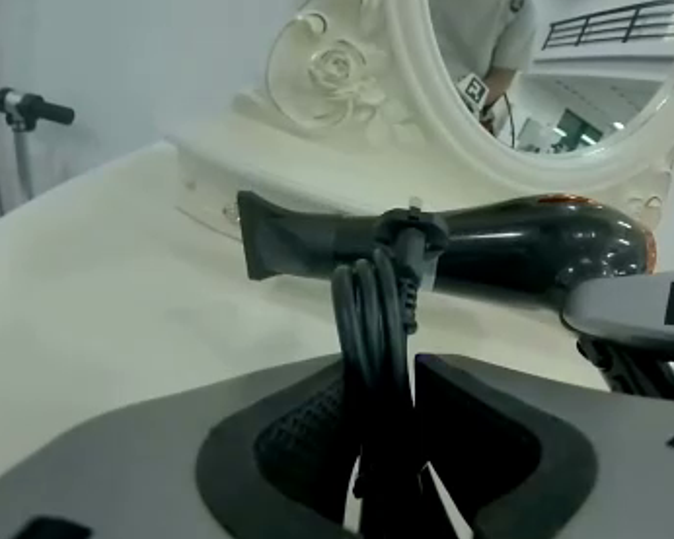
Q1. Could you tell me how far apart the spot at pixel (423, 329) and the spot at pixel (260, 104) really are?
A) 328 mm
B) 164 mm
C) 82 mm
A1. A

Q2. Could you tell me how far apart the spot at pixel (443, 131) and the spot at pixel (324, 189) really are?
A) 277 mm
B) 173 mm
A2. B

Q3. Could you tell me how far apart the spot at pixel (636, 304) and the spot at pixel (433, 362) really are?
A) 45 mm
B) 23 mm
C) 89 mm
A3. C

